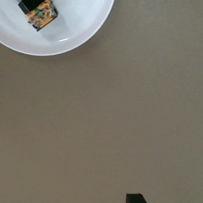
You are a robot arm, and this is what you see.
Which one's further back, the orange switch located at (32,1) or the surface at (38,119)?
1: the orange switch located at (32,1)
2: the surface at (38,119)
2

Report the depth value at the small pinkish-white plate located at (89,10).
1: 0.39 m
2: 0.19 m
1

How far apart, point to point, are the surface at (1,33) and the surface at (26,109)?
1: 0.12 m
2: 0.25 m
1

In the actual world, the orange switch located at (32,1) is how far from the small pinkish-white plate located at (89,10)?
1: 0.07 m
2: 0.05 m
1

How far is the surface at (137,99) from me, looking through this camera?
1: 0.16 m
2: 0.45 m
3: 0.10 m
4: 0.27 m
2

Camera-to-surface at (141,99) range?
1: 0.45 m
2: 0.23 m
1

